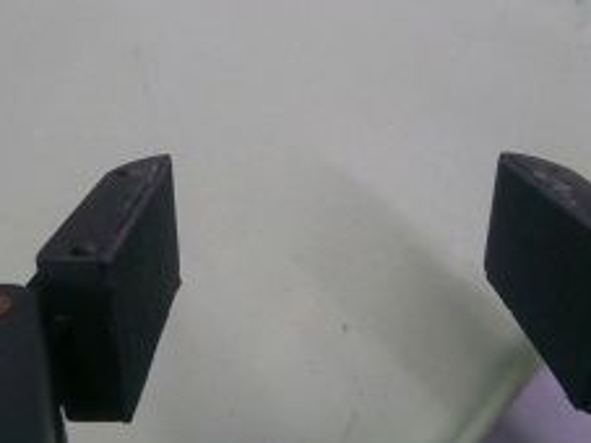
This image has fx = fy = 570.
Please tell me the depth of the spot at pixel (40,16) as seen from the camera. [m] ~0.240 m.
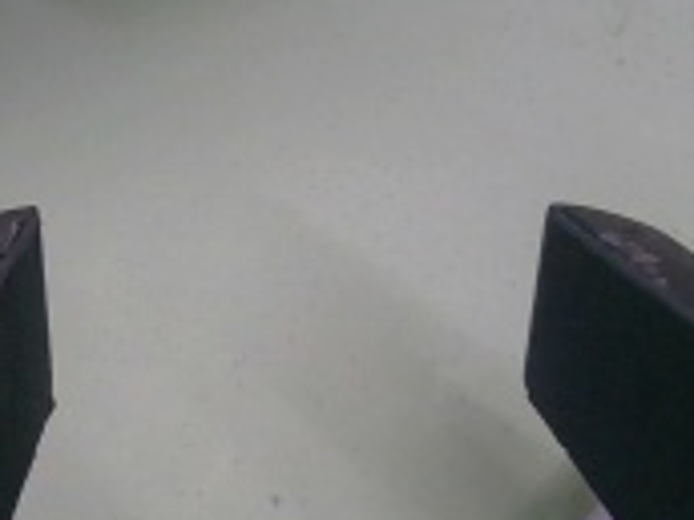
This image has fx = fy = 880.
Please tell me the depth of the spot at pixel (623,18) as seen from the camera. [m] ~0.173 m.
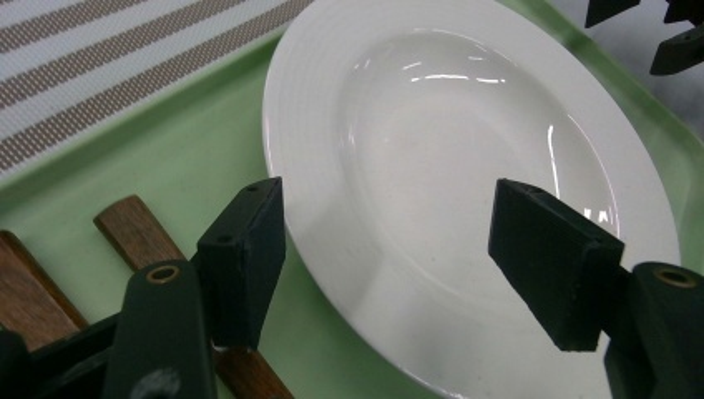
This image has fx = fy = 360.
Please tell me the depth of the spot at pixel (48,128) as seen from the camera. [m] ~0.141 m.
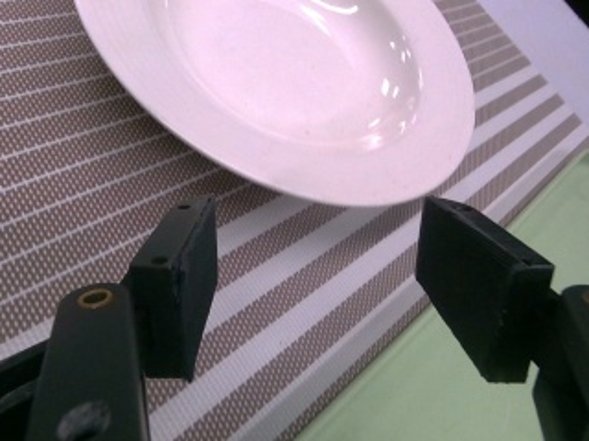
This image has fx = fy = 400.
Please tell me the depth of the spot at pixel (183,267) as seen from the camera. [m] ~0.075 m.
